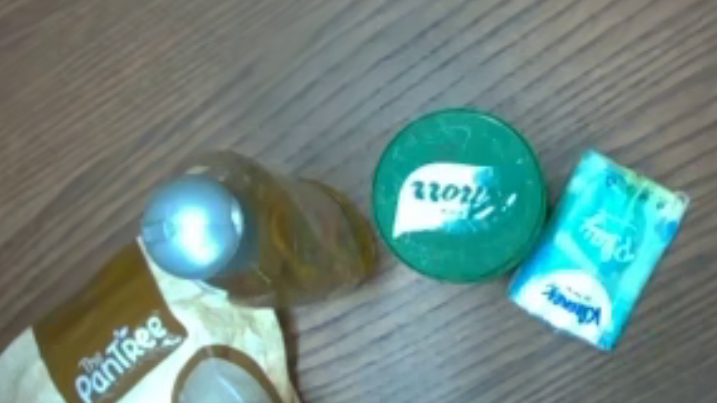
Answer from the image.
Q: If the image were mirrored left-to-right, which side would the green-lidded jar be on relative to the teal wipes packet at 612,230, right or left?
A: right
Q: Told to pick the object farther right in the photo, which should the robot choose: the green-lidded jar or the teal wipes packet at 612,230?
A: the teal wipes packet
